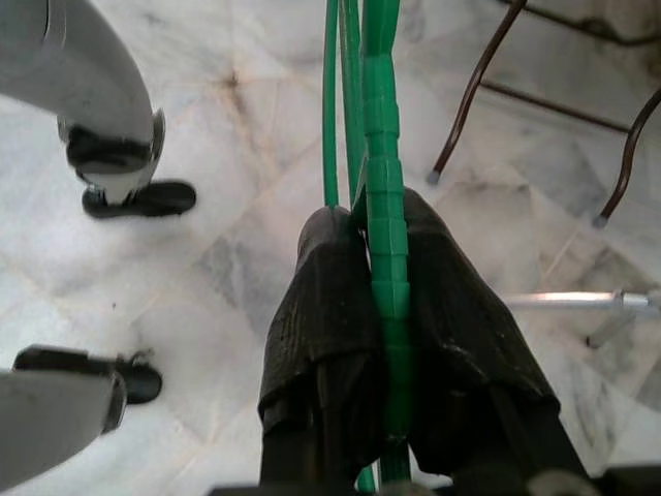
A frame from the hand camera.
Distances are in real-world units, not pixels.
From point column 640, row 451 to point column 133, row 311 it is 1.07 m.
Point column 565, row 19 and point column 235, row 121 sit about 0.95 m from each other.
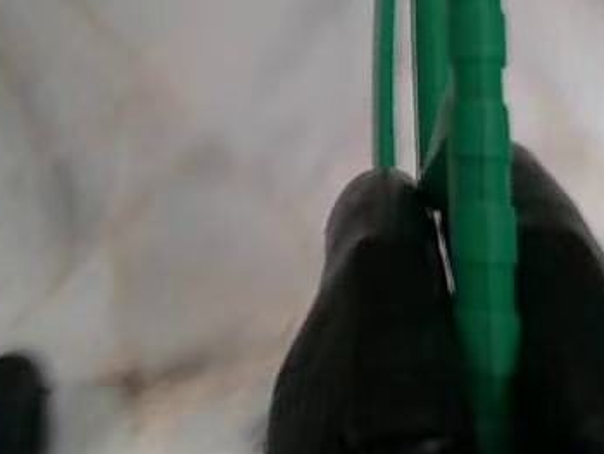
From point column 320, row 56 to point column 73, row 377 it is 0.38 m.
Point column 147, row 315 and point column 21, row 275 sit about 0.13 m from each other.
